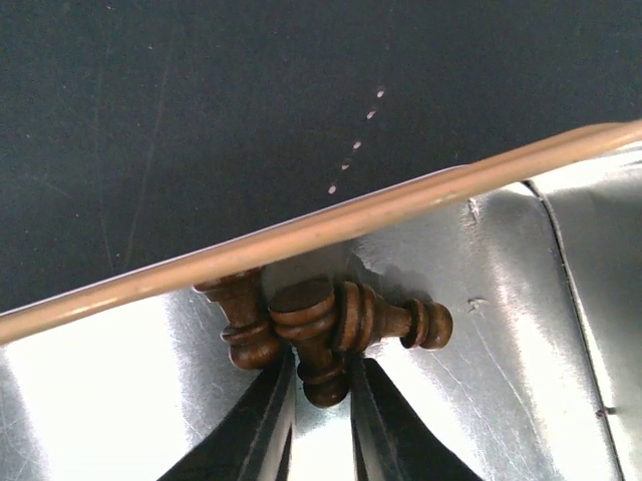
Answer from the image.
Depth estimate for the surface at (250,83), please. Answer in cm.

9.8cm

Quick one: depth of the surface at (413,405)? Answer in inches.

4.0in

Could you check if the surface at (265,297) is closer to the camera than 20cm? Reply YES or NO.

YES

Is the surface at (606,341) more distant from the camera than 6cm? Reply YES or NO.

YES

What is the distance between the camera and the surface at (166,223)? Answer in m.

0.098m

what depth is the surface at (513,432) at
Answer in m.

0.104m

